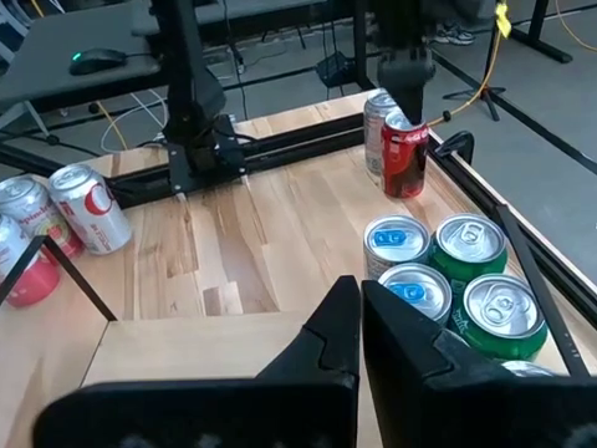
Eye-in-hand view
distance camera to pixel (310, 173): 69 cm
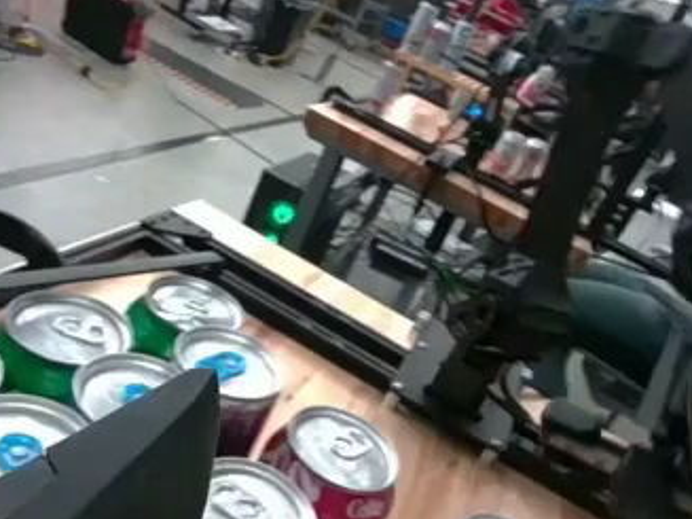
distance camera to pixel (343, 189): 216 cm
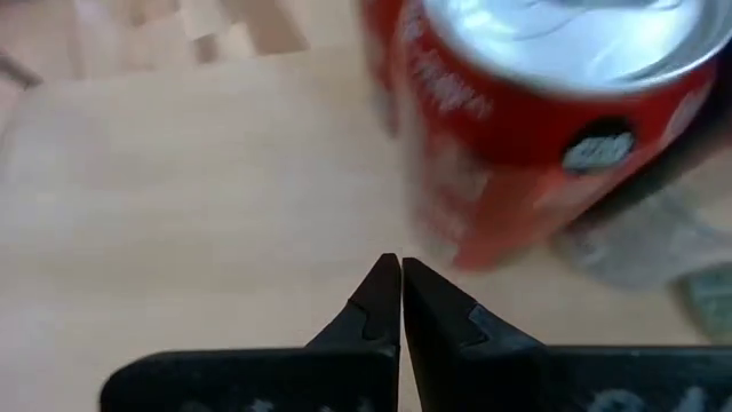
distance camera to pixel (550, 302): 16 cm
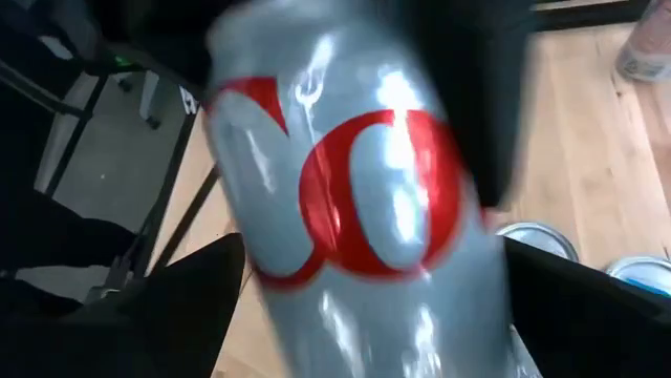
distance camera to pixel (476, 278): 8 cm
